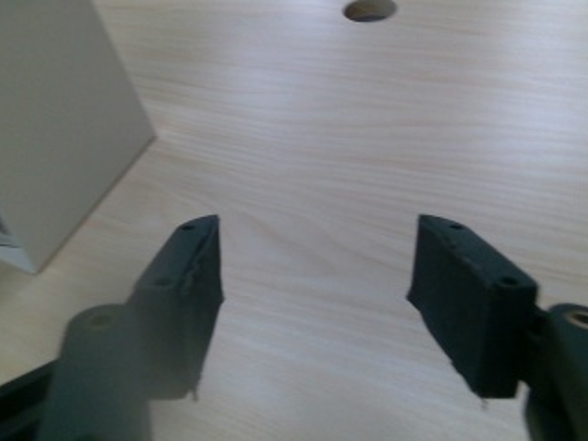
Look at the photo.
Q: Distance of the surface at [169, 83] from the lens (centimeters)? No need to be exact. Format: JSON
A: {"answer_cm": 34}
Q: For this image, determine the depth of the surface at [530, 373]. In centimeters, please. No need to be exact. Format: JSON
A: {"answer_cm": 7}
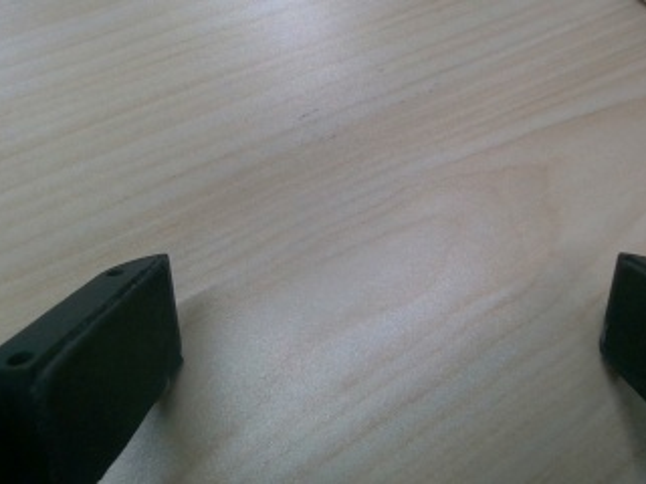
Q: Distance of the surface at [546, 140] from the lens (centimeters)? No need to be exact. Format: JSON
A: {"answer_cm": 17}
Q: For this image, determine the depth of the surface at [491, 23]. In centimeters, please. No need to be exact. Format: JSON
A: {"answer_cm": 20}
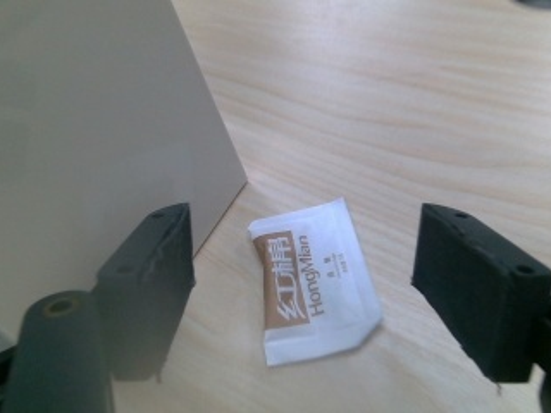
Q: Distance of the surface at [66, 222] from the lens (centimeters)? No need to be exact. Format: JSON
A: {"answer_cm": 12}
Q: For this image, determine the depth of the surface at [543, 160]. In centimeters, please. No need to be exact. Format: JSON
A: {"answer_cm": 18}
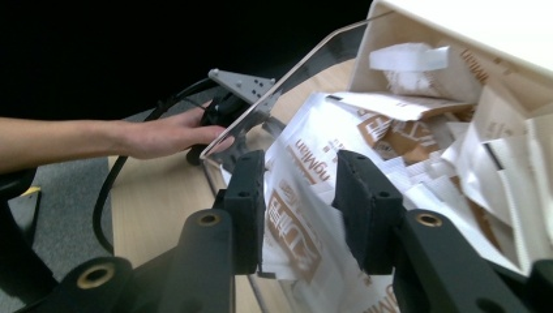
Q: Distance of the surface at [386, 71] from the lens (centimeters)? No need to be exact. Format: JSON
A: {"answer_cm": 15}
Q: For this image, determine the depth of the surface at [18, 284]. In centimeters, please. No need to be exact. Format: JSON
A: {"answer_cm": 42}
